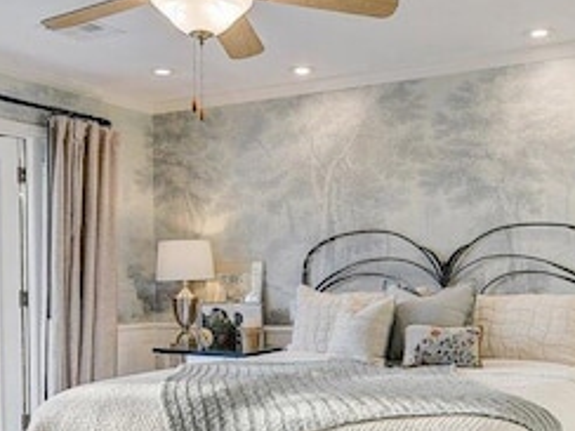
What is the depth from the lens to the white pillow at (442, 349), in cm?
365.4
